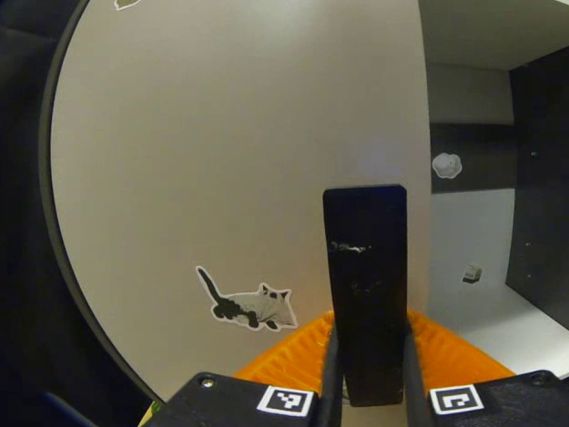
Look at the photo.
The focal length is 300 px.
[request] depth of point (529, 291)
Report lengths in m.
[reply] Estimated at 0.327m.
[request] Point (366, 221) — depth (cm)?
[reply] Roughly 10.1cm from the viewpoint.
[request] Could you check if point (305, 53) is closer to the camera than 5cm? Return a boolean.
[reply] false
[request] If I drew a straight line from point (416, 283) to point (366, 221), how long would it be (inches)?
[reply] roughly 2.4in
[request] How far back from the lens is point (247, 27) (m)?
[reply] Point (247, 27) sits about 0.120m away.
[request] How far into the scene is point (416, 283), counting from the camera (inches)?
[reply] 5.2in, roughly.
